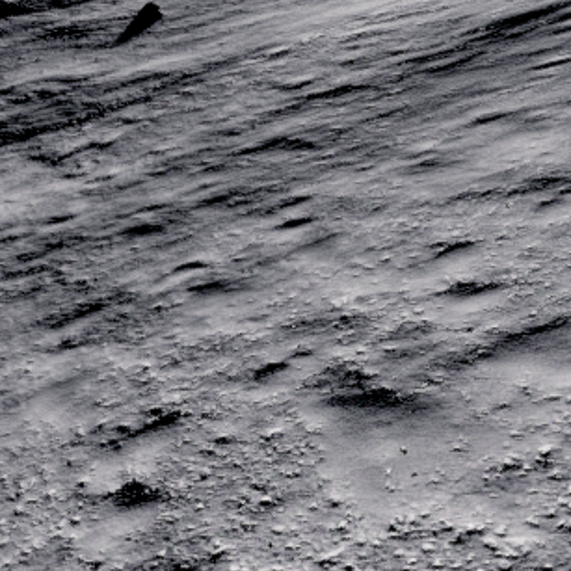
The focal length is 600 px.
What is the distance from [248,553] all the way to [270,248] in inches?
228

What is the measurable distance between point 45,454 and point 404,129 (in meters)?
9.31

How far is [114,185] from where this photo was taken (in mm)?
16413

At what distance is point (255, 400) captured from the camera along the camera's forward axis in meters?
6.08

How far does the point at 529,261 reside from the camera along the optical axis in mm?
6720

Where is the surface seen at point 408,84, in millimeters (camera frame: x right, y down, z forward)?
(2951, -4709, 15324)

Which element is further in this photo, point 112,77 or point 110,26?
point 110,26

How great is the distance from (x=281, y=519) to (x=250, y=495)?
0.45 m

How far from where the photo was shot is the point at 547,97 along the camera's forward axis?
11.3 metres

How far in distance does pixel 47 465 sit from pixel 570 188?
23.6ft

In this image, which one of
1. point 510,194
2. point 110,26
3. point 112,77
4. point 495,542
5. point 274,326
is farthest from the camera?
point 110,26

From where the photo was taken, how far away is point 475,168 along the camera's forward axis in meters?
9.56

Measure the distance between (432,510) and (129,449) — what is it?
10.9 feet

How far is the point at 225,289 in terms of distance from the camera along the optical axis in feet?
28.7

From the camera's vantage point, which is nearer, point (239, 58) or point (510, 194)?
point (510, 194)

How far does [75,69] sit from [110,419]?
33.3 meters

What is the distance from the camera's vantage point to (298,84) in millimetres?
19358

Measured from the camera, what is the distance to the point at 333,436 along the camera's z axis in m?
5.22

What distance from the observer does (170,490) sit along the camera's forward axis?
5.28m

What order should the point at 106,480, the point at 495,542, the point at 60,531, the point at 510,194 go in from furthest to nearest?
the point at 510,194
the point at 106,480
the point at 60,531
the point at 495,542

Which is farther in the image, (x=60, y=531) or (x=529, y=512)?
(x=60, y=531)

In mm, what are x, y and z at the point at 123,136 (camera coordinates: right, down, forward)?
(-5453, -4823, 20849)

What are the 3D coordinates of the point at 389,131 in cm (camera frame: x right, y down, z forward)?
(210, -302, 1272)
